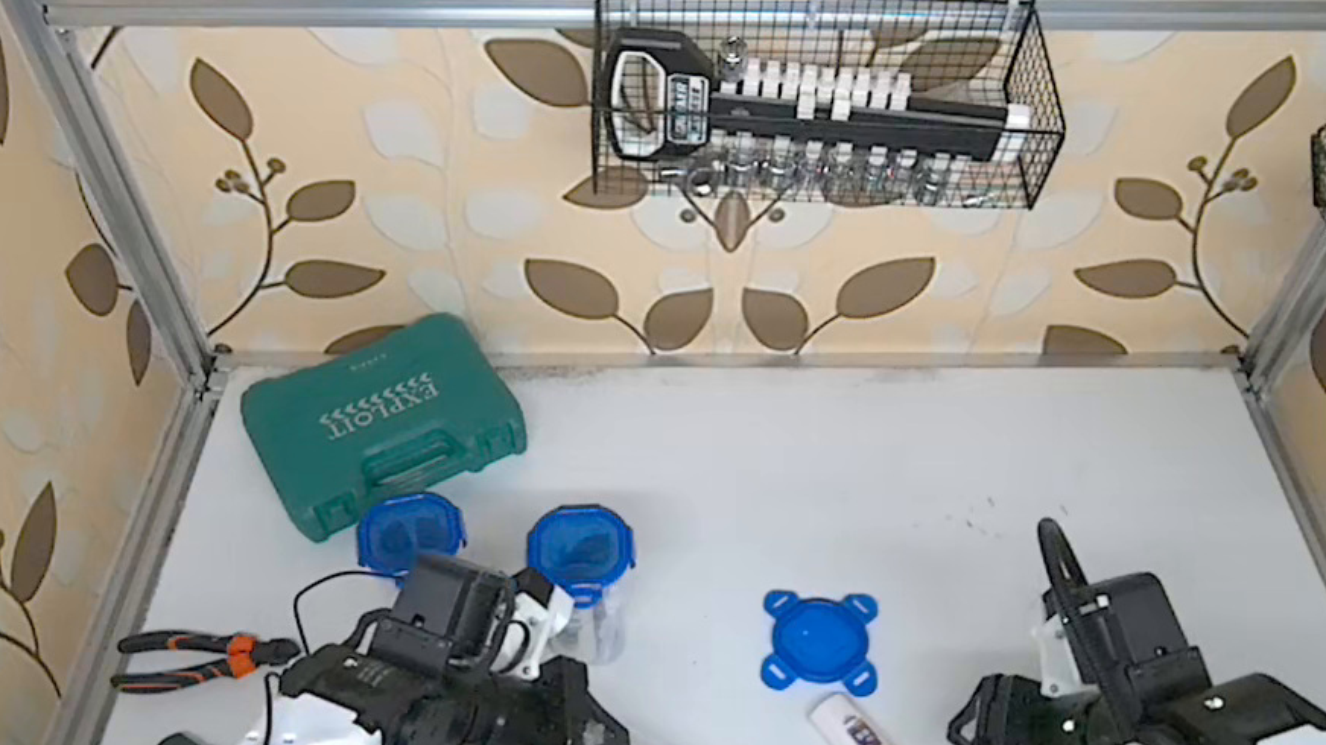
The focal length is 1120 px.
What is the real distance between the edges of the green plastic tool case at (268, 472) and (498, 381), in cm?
24.8
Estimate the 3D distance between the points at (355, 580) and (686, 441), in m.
0.510
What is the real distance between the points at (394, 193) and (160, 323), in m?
0.319
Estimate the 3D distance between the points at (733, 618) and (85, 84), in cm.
76.2
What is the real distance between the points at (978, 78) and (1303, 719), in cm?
63.1
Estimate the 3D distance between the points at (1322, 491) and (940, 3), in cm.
67.4
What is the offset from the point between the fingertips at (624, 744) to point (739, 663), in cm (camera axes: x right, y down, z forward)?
9.7, -3.1, 16.6
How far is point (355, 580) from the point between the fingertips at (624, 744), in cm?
22.9
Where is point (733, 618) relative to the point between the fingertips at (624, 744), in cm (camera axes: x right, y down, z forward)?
9.4, -6.7, 20.2
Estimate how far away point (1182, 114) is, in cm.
103.9
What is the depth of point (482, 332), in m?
1.248
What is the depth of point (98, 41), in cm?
99.6
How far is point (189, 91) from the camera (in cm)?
103.4
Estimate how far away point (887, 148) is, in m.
0.881
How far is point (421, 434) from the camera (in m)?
1.120
